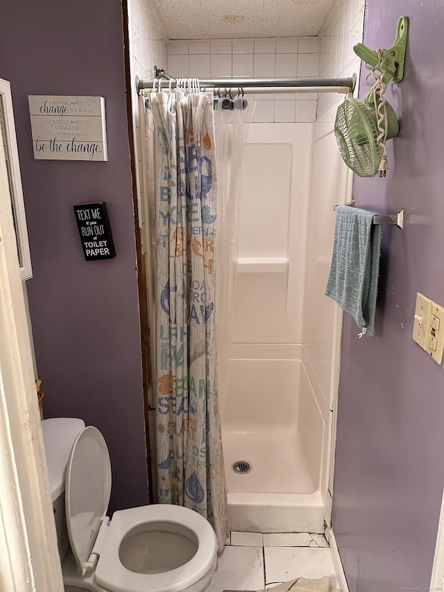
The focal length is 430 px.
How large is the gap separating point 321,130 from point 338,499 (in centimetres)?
171

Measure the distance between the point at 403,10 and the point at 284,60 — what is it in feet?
4.64

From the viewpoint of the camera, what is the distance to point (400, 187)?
1.13 metres

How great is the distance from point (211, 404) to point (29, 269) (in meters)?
0.90

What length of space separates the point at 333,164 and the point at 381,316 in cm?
88

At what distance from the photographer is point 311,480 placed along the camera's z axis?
2.21 meters

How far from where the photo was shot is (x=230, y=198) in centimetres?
175

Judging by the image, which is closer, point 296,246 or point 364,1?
point 364,1

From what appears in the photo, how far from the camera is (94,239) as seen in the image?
1.62m

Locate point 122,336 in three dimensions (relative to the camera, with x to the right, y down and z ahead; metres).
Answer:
(-0.40, 0.16, 1.73)

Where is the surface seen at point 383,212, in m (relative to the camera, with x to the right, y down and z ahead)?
(0.47, -0.25, 1.26)

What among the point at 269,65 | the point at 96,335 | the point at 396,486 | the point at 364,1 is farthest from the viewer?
the point at 269,65

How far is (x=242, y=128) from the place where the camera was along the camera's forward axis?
66.3 inches

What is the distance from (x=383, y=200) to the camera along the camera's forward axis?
126 centimetres

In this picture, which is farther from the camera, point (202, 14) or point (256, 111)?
point (256, 111)

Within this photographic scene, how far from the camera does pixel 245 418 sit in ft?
8.99

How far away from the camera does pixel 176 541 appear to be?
1.61 meters

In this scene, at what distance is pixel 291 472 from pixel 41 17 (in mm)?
2293

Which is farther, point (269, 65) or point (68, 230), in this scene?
point (269, 65)

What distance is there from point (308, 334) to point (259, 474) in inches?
31.7

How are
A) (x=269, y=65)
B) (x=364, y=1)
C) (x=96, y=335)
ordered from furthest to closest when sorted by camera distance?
(x=269, y=65), (x=96, y=335), (x=364, y=1)

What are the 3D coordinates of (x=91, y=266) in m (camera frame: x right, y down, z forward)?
(-0.50, -0.12, 1.67)

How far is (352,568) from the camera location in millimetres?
1575
